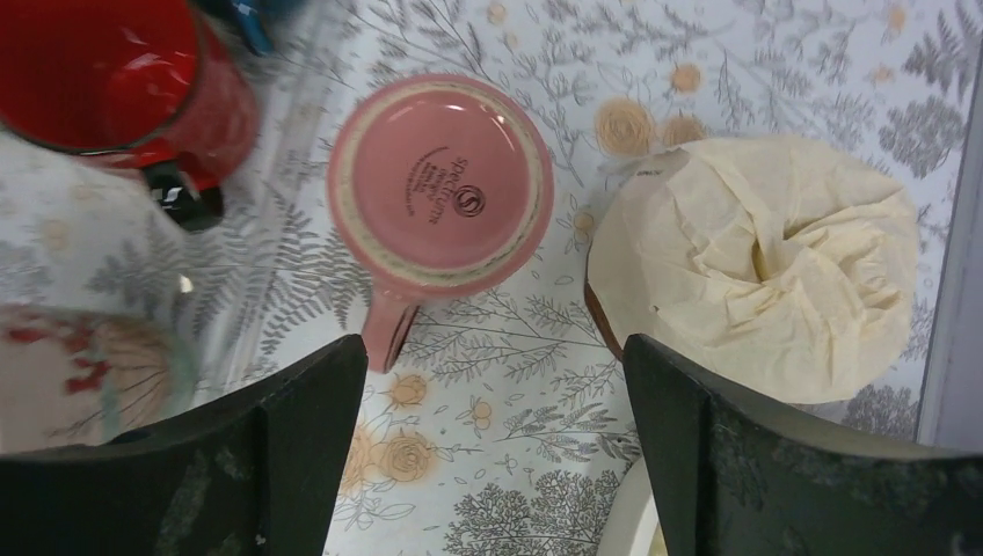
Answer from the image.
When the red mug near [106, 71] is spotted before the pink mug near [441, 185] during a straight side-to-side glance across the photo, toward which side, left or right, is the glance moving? Right
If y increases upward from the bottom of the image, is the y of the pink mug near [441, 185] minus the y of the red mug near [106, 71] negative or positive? Negative
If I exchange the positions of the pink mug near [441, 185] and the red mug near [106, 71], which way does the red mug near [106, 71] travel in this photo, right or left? Right
